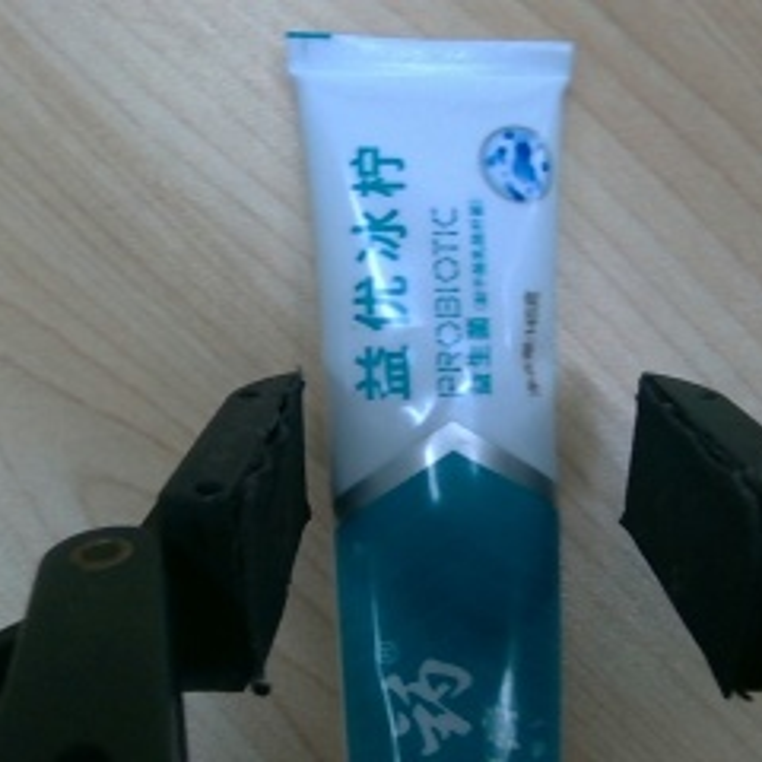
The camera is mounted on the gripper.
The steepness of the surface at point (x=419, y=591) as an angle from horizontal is 6°.
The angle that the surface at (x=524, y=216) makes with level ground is 19°.
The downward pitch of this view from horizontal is 89°.
